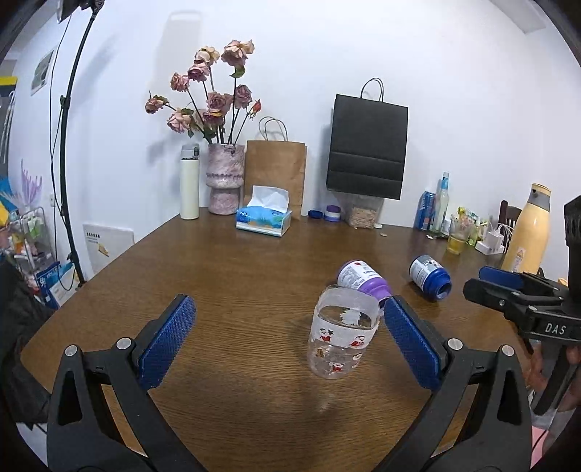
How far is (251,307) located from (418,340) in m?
0.283

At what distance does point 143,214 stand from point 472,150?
1.563 m

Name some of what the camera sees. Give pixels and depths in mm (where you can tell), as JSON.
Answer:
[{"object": "clear plastic cup", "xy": [340, 341]}, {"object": "purple bottle", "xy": [363, 280], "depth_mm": 314}, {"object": "brown bag", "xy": [276, 171], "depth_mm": 743}, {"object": "white thermos", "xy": [190, 182], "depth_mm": 631}, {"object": "black bag", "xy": [367, 145], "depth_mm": 648}, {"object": "blue bottle", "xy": [430, 278], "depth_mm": 355}]

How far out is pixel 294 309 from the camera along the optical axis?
329 mm

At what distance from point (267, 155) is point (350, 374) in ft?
2.255

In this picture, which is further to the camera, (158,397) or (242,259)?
(242,259)

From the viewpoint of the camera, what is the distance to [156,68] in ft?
2.087

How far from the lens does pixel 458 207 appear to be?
0.842m

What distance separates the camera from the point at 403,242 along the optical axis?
2.208 feet

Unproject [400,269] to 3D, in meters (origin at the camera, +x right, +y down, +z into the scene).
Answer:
(0.267, 0.093, 0.487)

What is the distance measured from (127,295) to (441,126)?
1.155m

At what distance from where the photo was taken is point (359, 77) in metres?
0.674

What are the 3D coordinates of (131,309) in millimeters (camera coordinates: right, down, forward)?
(-235, 118, 258)

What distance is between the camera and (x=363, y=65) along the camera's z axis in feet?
2.145

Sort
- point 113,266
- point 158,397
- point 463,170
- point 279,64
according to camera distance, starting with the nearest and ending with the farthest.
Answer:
1. point 158,397
2. point 113,266
3. point 279,64
4. point 463,170

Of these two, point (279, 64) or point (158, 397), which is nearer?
point (158, 397)

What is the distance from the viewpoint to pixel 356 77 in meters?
0.675

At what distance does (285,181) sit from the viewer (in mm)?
749
